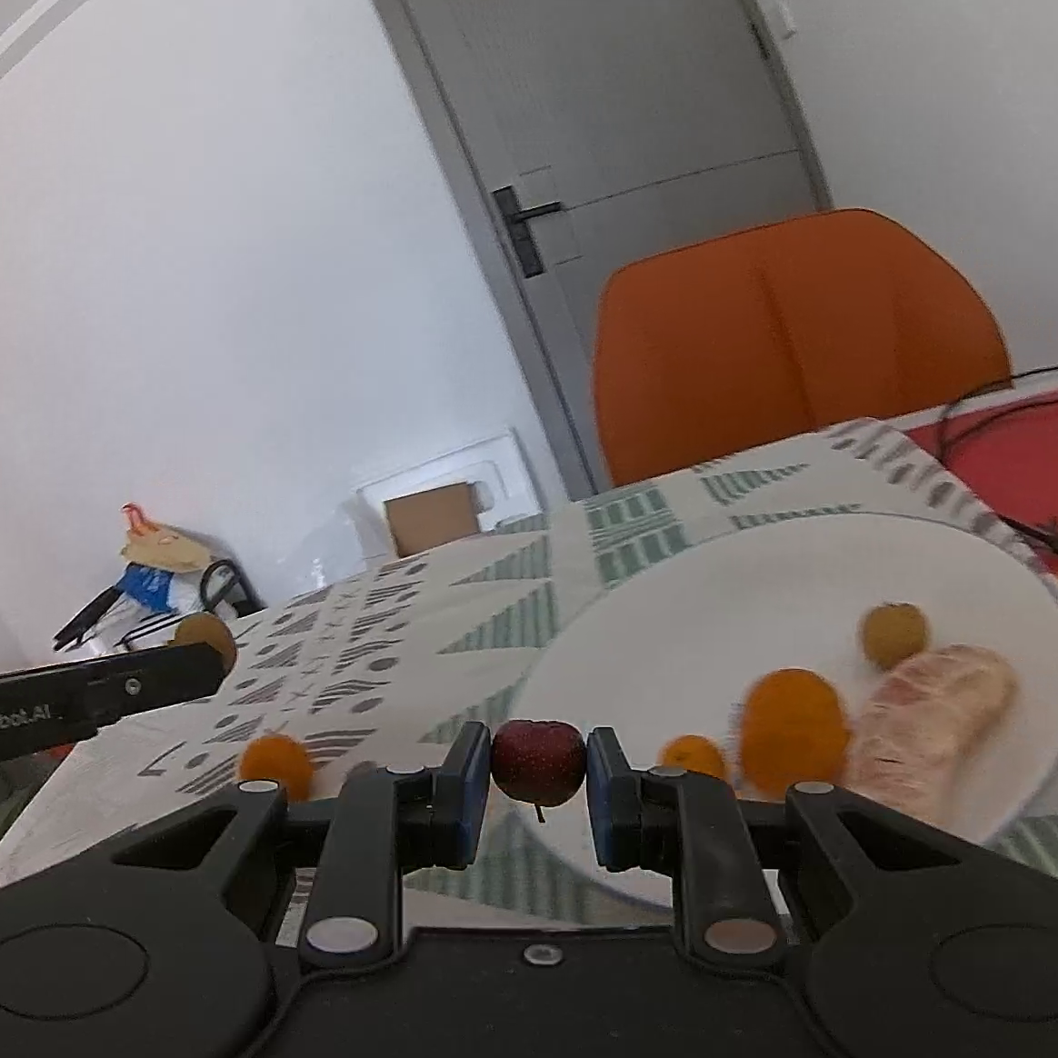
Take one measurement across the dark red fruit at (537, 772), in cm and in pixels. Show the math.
Physical size ≈ 1.7 cm
Opposite edges: (536, 808), (539, 721)
Size in pixels = sqrt((539 - 536)^2 + (808 - 721)^2) = 87 px
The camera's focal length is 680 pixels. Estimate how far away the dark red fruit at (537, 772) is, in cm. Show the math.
Depth = focal length * physical size / size in pixels = 680 * 1.7 / 87 = 13.3 cm
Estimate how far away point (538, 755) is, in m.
0.13
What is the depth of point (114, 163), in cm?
138.6
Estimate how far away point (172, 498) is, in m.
1.83
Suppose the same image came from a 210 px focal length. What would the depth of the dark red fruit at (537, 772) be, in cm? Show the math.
Depth = focal length * physical size / size in pixels = 210 * 1.7 / 87 = 4.1 cm
